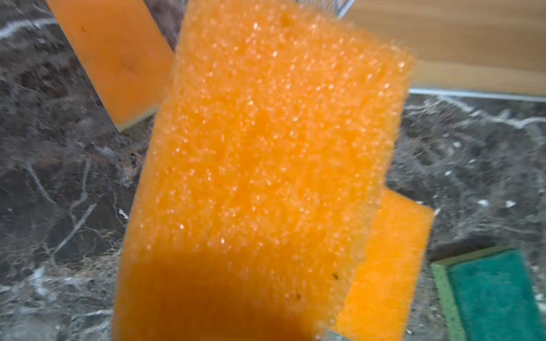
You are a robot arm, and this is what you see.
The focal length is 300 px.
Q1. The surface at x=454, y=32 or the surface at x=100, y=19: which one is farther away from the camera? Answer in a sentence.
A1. The surface at x=454, y=32 is the more distant one.

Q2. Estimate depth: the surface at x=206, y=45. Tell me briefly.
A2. Looks like 7.8 cm.

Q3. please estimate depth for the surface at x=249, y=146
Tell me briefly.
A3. Roughly 7.6 cm.

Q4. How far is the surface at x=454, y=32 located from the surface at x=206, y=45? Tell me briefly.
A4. Around 32.8 cm.

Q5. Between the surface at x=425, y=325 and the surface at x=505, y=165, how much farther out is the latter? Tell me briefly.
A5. 5.8 cm.

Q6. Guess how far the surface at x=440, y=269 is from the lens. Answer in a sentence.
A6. The depth is 27.7 cm.

